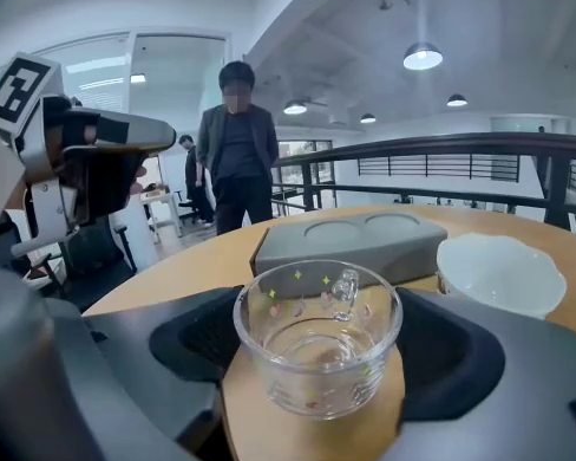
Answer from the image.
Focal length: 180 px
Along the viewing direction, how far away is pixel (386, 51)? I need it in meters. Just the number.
2.213

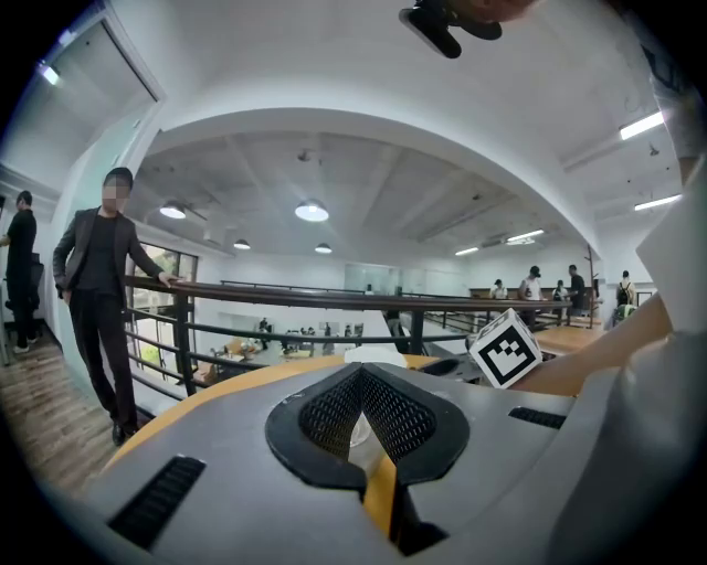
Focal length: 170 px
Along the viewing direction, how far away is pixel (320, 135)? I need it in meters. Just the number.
2.166

